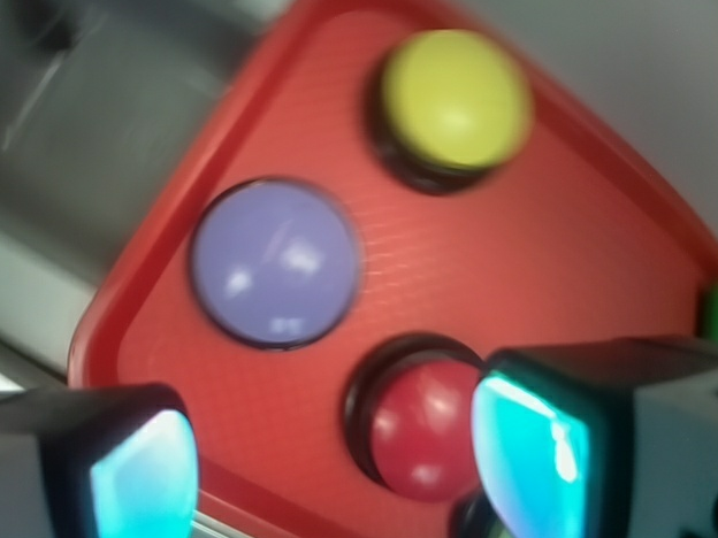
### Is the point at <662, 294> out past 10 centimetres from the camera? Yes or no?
Yes

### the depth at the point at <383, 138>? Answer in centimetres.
19.9 centimetres

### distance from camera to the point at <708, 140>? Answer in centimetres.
27.3 centimetres

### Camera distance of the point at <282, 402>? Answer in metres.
0.196 metres

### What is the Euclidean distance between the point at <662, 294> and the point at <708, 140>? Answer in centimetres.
13.3 centimetres

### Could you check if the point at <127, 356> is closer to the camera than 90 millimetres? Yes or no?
No

